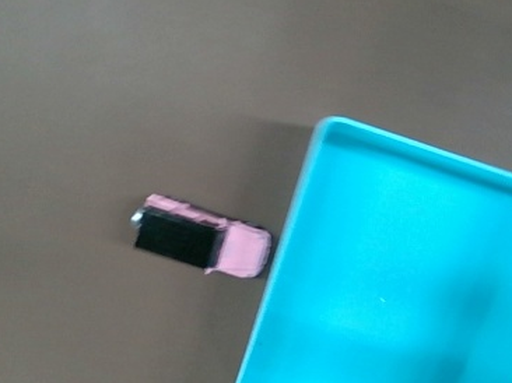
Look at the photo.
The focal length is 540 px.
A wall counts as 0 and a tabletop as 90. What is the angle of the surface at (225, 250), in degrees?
73 degrees
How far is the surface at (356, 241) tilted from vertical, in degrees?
89 degrees
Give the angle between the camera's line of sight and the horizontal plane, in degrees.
83 degrees
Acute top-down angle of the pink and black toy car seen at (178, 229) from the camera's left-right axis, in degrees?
17 degrees
